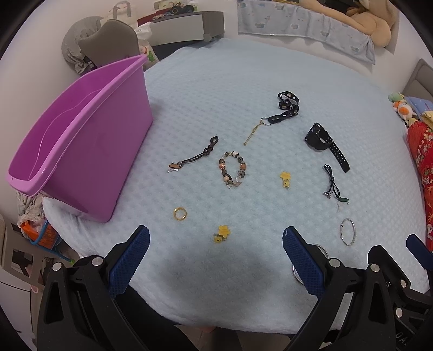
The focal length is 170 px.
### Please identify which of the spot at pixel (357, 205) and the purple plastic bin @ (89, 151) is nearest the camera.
purple plastic bin @ (89, 151)

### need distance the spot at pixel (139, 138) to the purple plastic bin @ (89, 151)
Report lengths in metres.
0.173

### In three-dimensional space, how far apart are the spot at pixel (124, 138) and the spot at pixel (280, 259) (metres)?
0.344

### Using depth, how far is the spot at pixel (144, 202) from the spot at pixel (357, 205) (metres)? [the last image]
0.432

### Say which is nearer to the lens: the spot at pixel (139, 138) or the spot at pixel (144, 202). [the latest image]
spot at pixel (144, 202)

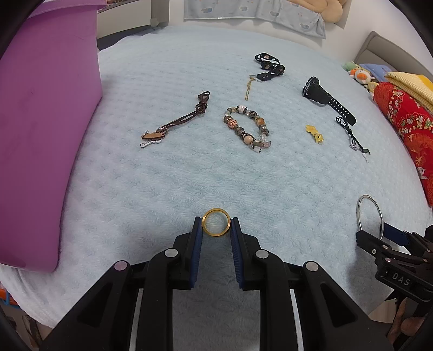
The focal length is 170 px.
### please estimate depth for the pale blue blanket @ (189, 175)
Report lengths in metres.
0.147

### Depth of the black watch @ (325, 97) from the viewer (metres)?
0.247

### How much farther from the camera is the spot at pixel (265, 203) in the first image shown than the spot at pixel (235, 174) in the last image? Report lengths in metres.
0.119

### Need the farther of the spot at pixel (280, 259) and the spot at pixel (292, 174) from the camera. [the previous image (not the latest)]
spot at pixel (292, 174)

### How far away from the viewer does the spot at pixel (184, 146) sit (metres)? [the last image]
0.165

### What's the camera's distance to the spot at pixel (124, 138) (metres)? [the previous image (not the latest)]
0.276

